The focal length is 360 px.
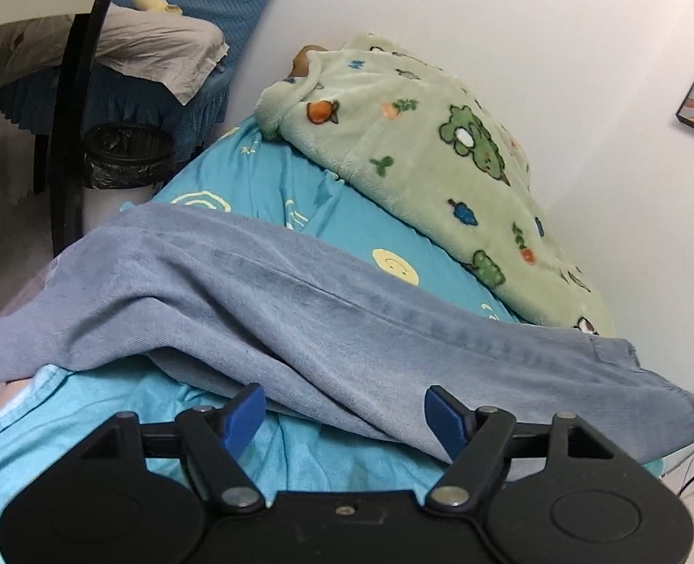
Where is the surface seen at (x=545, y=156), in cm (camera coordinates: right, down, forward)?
(72.1, -47.3, 110.1)

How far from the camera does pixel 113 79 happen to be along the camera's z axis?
0.56 meters

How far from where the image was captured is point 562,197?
1175mm

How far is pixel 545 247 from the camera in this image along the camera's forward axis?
2.230 ft

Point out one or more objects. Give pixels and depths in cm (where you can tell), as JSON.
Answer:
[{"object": "fleecy green blanket", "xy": [433, 153], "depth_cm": 58.2}, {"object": "bin", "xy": [127, 156]}, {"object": "teal bedsheet", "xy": [266, 182], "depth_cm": 45.5}, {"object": "white wall", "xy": [505, 53], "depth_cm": 89.9}]

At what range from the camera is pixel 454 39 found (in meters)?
0.89

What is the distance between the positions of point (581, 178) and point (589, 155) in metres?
0.10

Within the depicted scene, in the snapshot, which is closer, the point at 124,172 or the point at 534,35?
the point at 124,172

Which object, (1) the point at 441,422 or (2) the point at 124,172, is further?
(2) the point at 124,172

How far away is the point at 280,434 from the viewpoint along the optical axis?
21.2 centimetres

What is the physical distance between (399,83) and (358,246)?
0.40 meters

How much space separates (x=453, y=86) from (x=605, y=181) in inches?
28.37

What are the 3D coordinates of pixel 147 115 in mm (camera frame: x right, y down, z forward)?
(-461, -397, 670)

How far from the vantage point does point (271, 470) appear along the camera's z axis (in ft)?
0.61

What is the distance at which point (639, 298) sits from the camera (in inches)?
29.03

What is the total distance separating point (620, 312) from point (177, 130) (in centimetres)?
124.6

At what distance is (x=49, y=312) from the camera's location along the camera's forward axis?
0.17 meters

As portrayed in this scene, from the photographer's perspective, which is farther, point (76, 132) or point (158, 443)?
point (76, 132)
